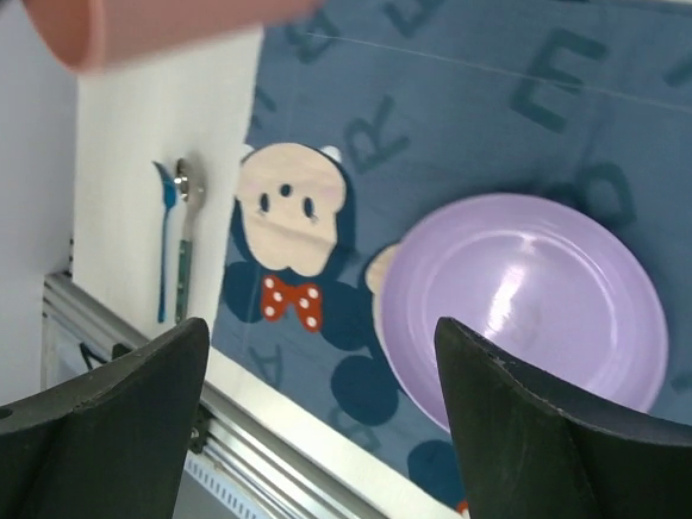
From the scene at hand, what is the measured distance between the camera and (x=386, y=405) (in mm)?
438

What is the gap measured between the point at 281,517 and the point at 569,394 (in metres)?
0.550

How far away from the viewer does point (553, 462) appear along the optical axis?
0.240ft

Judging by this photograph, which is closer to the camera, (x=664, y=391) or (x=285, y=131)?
(x=664, y=391)

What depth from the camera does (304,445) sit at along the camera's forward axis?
0.509 metres

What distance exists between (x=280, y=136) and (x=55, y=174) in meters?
0.461

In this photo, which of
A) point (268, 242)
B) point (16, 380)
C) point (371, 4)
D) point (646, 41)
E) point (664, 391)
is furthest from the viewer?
point (16, 380)

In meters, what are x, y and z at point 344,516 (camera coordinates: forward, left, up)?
(0.495, 0.001, -0.274)

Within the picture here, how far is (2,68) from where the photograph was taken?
0.587 meters

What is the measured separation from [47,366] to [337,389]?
621 mm

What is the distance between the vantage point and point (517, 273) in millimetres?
347

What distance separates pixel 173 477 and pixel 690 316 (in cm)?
32.1

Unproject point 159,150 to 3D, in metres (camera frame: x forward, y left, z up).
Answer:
(0.545, 0.222, 0.129)

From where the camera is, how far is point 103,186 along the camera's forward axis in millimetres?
620

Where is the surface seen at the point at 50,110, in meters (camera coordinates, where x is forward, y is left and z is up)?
(0.655, 0.427, 0.216)

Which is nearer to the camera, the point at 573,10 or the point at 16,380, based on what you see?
the point at 573,10

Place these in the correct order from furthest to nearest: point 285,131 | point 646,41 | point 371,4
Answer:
point 285,131, point 371,4, point 646,41

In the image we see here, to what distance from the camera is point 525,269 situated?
344mm

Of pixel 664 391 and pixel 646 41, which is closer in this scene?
pixel 646 41

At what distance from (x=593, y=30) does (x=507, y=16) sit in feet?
0.185

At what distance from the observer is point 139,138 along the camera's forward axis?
0.559 meters

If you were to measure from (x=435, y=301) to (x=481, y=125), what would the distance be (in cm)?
14.2

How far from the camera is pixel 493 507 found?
0.098m
